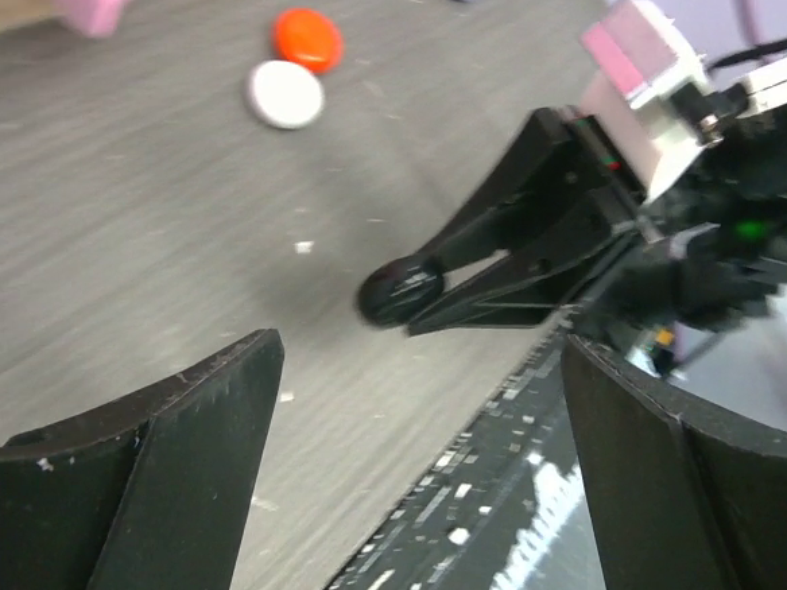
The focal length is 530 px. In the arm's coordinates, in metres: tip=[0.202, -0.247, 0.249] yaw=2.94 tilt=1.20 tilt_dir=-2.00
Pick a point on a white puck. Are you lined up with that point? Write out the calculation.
White puck: pixel (285, 94)
Spot straight below the gripper: (244, 385)
Gap right in the picture ≈ 0.004 m
Gap up in the picture ≈ 0.205 m
Picture right, in the arm's axes = (cos(yaw), sin(yaw)) = (cos(2.94), sin(2.94)) = (-0.980, 0.200)
Picture up, in the arm's axes = (-sin(yaw), cos(yaw)) = (-0.200, -0.980)
Move = gap right × picture right + gap up × picture up = 0.004 × (-0.980, 0.200) + 0.205 × (-0.200, -0.980) = (-0.045, -0.200) m
Target = tip + move = (0.202, -0.247) + (-0.045, -0.200) = (0.157, -0.447) m
Distance to move = √((-0.045)² + (-0.200)²) = 0.205 m
Lined up (within 0.02 m)? 0.205 ≥ 0.02, so no
